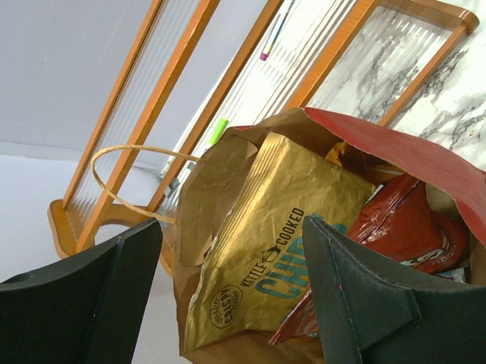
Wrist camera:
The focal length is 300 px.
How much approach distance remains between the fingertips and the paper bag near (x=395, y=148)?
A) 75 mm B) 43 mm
A
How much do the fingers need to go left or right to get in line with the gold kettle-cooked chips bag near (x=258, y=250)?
20 mm to the right
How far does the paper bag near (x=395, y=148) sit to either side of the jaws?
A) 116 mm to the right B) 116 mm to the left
A
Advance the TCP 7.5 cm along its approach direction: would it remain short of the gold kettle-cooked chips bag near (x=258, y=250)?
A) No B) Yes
A
